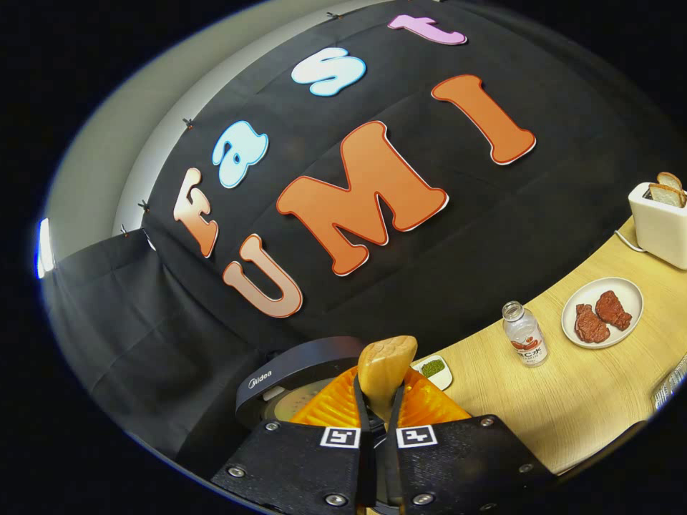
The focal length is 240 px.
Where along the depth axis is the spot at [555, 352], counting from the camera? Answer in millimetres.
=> about 276 mm
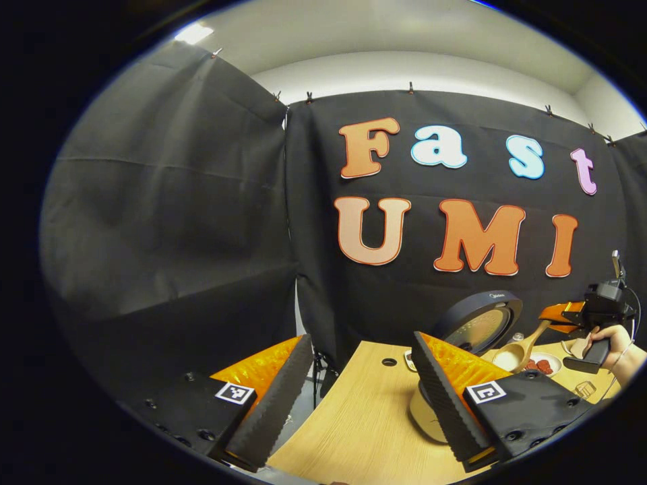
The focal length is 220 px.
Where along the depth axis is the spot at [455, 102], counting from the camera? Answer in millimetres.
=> about 642 mm
